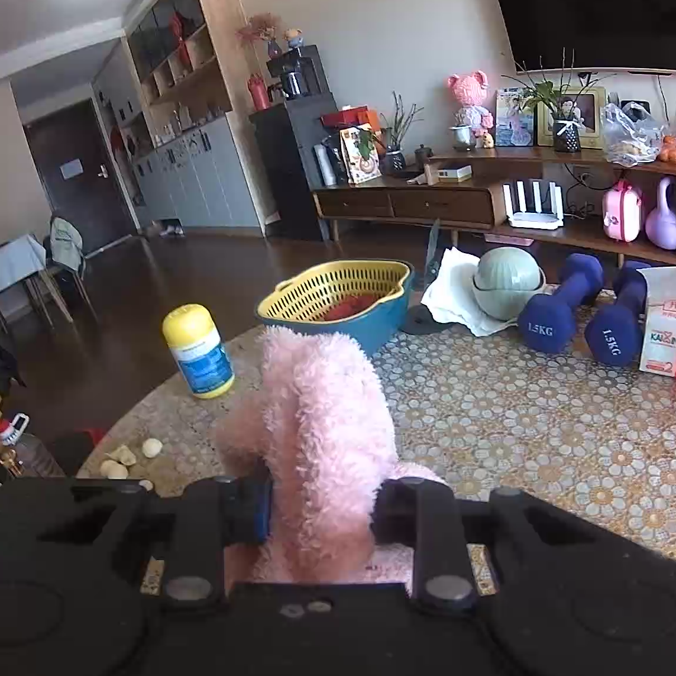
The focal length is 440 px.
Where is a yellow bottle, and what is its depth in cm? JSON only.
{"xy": [193, 338], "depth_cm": 49.4}
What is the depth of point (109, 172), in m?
4.599
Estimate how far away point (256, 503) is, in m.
0.093
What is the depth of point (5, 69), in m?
2.623
